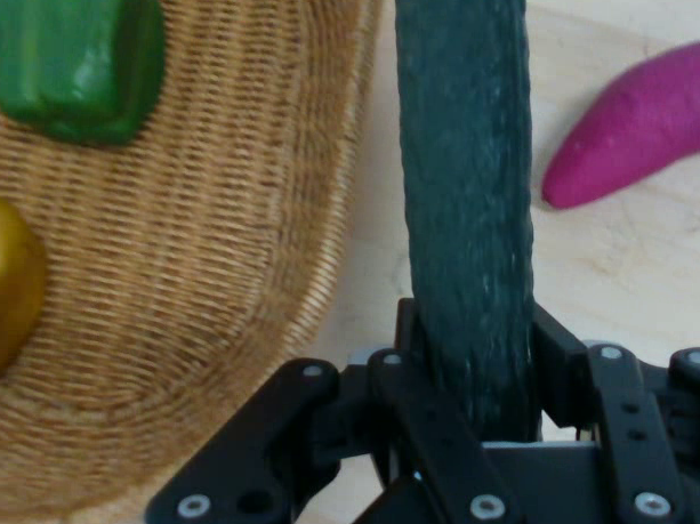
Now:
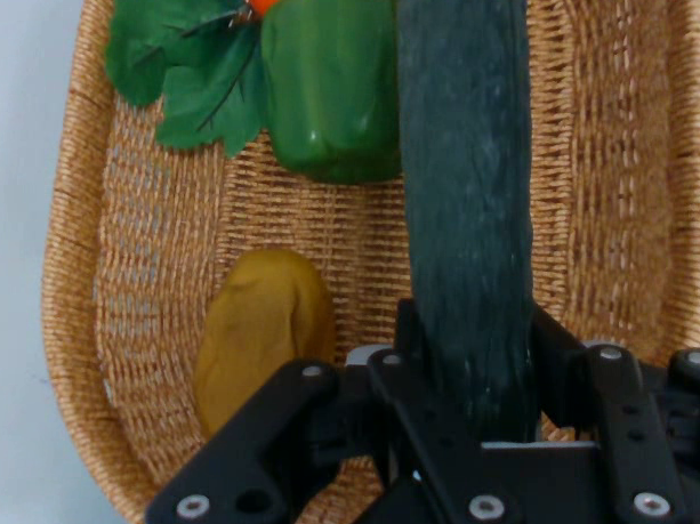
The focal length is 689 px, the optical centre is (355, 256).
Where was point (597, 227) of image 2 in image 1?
[301, 212]
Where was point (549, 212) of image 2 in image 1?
[265, 195]
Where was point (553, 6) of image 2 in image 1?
[296, 10]
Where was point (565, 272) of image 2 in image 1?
[270, 250]
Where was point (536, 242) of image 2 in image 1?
[249, 220]
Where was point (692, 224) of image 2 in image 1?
[330, 200]
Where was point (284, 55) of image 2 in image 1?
[12, 6]
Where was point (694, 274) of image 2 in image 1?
[324, 243]
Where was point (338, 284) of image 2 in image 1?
[59, 241]
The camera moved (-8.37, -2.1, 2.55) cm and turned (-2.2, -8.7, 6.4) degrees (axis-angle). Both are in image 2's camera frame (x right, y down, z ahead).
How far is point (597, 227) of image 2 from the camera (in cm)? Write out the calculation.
In image 1: (301, 212)
Lens distortion: small
With the camera's turn undone = (301, 212) rotated by (2.2, 8.7, -6.4) degrees = (400, 186)
Disparity in x = 400 - 597 = -197 px
Pixels from centre = 400 - 355 = 45 px
Depth = (focal length * move right - pixels from centre * move ahead) / disparity = (689 * (-8.37) - 45 * 2.55) / (-197) = (-5766.93 - 114.75) / (-197) = -5881.68 / (-197) = 29.9 cm
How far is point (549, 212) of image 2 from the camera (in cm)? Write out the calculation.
In image 1: (265, 195)
Lens distortion: small
With the camera's turn undone = (265, 195) rotated by (2.2, 8.7, -6.4) degrees = (362, 173)
Disparity in x = 362 - 549 = -187 px
Pixels from centre = 362 - 355 = 7 px
Depth = (focal length * move right - pixels from centre * move ahead) / disparity = (689 * (-8.37) - 7 * 2.55) / (-187) = (-5766.93 - 17.85) / (-187) = -5784.78 / (-187) = 30.9 cm
